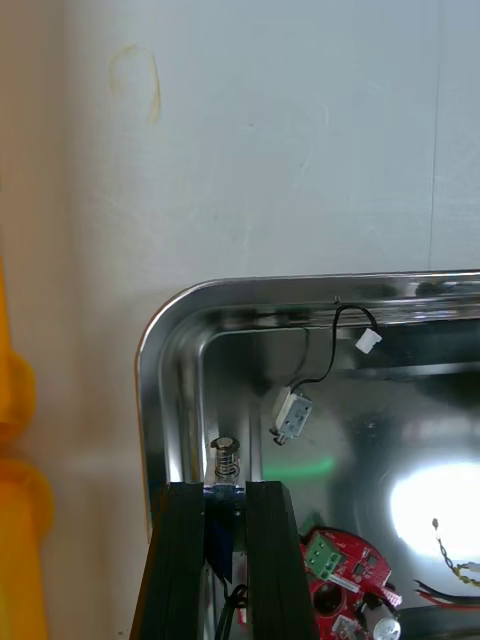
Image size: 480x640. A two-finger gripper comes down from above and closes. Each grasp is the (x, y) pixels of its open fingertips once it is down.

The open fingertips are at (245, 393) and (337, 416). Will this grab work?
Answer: Yes

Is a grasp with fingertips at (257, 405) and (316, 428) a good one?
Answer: Yes

